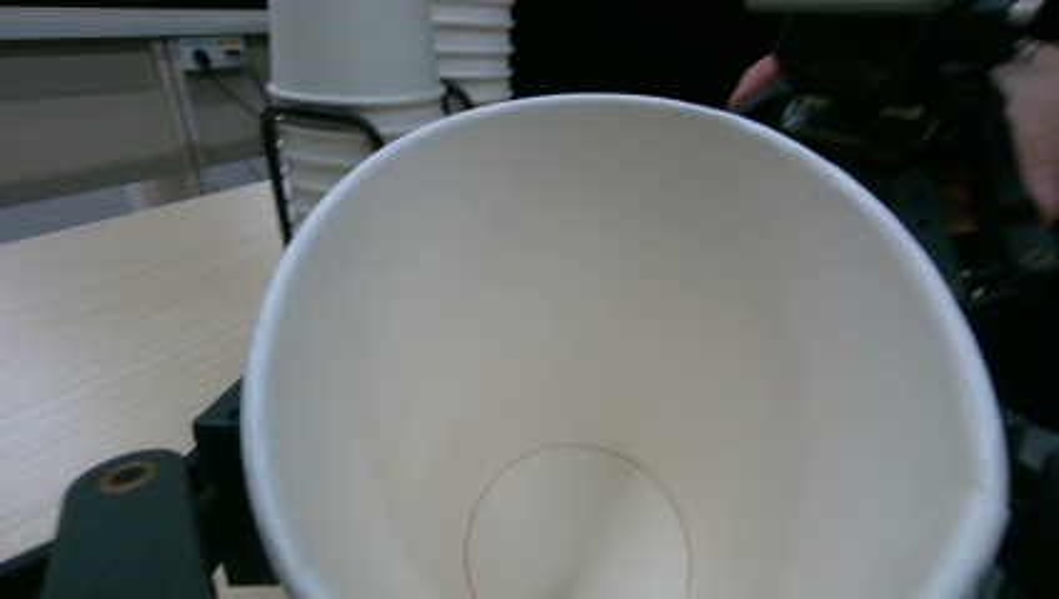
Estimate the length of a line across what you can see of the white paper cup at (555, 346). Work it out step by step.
True size: about 8.5 cm
Edges: (253, 346), (975, 346)
Apparent size = 975 - 253 = 722 px
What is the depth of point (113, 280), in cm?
36.7
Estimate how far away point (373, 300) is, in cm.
8.9
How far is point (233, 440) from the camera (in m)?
0.067
